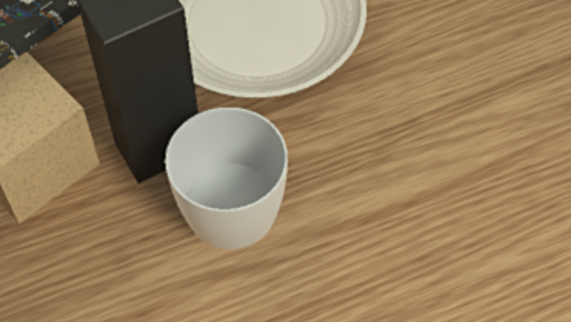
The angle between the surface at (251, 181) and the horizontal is 0 deg.
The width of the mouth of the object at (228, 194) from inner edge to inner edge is 62 mm.
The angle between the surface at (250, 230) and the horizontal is 82 deg.
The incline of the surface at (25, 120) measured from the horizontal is 0 deg.
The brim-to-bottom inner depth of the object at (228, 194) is 48 mm.
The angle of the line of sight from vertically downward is 32 deg.
